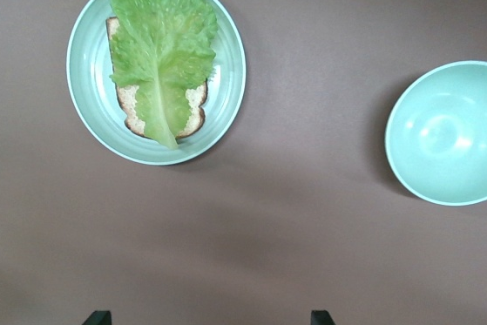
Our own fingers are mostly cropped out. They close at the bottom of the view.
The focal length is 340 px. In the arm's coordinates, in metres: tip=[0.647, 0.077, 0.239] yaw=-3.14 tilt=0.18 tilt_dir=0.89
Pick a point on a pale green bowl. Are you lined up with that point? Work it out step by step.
Pale green bowl: pixel (449, 125)
Going straight down, the gripper lands at: (248, 196)
Offset right in the picture: about 0.211 m
Offset up in the picture: about 0.082 m
Picture right, in the arm's axes = (cos(yaw), sin(yaw)) = (cos(-3.14), sin(-3.14)) = (-1.000, -0.002)
Picture up, in the arm's axes = (-sin(yaw), cos(yaw)) = (0.002, -1.000)
Move = offset right * picture right + offset up * picture up = 0.211 * (-1.000, -0.002) + 0.082 * (0.002, -1.000) = (-0.211, -0.082) m
Goal = tip + move = (0.647, 0.077) + (-0.211, -0.082) = (0.436, -0.005) m
Length of the move = sqrt((-0.211)^2 + (-0.082)^2) = 0.226 m
Lined up (within 0.02 m)? 0.226 >= 0.02, so no
